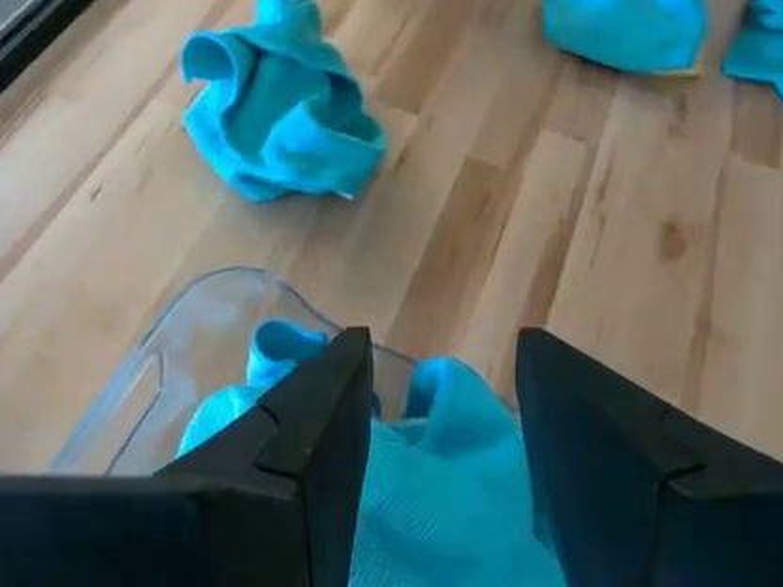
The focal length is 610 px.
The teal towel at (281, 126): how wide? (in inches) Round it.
4 inches.
